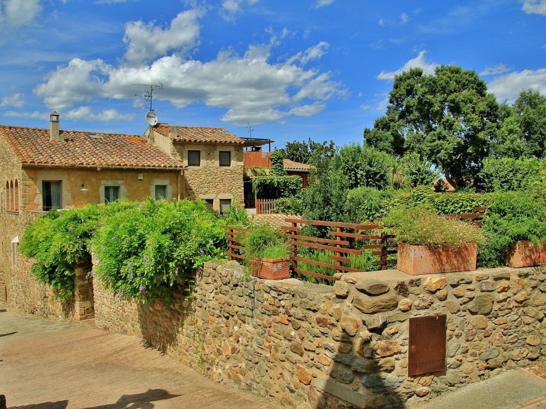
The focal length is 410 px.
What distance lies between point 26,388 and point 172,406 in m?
3.80

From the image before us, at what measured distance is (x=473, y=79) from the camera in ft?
103

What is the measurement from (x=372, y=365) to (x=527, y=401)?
197 cm

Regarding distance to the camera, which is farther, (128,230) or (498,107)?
(498,107)

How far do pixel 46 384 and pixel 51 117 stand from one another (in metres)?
15.5

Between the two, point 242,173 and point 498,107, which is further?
point 498,107

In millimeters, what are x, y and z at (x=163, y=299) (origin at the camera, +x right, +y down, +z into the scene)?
(-2492, 2164, 9389)

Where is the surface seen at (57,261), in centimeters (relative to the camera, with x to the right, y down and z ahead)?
(-710, 190, 1352)

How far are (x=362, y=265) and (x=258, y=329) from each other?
201cm

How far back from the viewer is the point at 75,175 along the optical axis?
19.0 m

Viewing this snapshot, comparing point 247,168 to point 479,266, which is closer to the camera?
point 479,266

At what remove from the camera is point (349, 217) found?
8.57 m

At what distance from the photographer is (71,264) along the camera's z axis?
1380cm

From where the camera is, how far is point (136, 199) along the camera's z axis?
20.4 m

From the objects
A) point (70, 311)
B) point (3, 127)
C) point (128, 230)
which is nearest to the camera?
point (128, 230)

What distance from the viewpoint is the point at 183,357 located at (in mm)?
9000

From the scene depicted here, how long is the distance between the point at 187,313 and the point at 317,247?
3.91 m

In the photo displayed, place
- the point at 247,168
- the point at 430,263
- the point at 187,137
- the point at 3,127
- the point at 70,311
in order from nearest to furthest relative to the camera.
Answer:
the point at 430,263 < the point at 70,311 < the point at 3,127 < the point at 187,137 < the point at 247,168

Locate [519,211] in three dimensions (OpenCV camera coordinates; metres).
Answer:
(3.75, 0.10, 6.28)

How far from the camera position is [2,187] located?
808 inches

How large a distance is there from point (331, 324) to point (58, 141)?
761 inches

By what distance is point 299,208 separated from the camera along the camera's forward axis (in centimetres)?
929

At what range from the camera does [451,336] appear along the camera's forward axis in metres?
5.38
